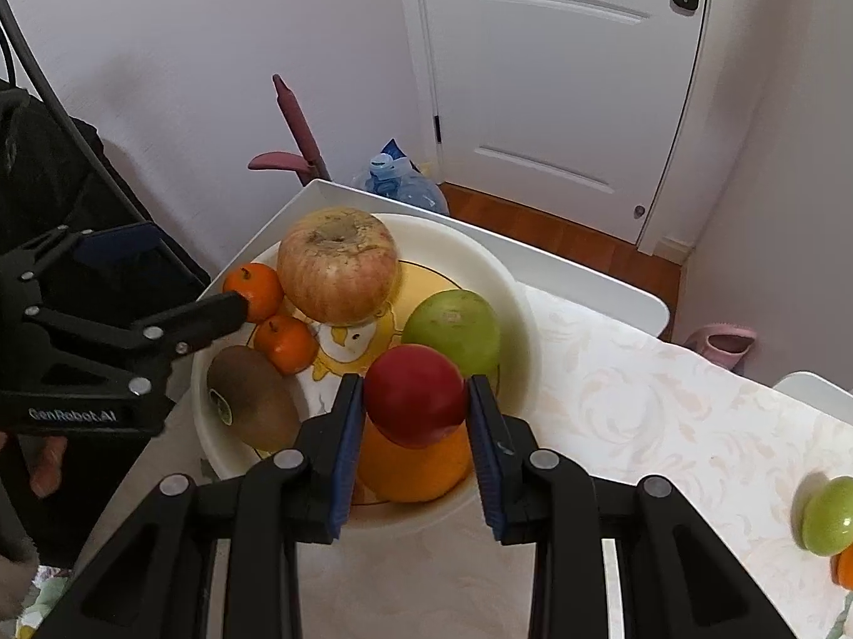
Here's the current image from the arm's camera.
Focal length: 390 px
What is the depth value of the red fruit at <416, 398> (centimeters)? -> Approx. 10.5cm.
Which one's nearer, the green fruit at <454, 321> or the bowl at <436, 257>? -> The green fruit.
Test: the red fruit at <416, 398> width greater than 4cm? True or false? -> False.
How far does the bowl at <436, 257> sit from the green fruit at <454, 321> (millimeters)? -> Approx. 78mm.
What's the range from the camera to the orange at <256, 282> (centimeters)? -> Approx. 21.2cm.
